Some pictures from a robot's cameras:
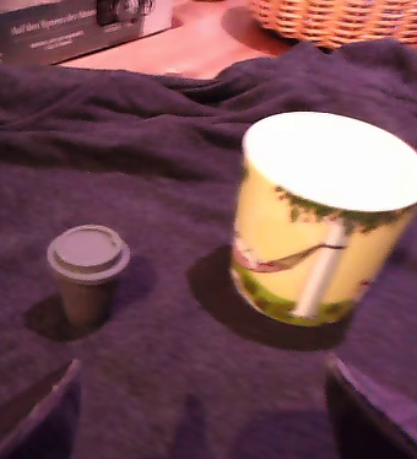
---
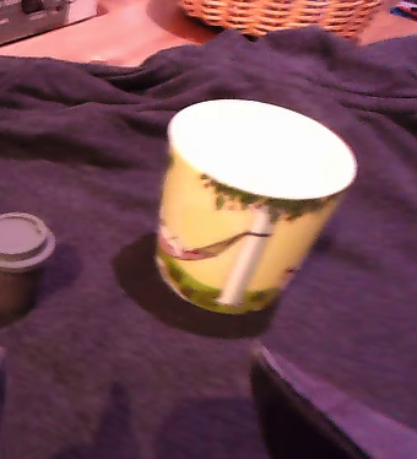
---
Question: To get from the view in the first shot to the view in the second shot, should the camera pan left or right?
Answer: right

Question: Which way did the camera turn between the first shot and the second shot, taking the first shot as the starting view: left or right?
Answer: right

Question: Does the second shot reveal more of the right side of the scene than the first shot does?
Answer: yes

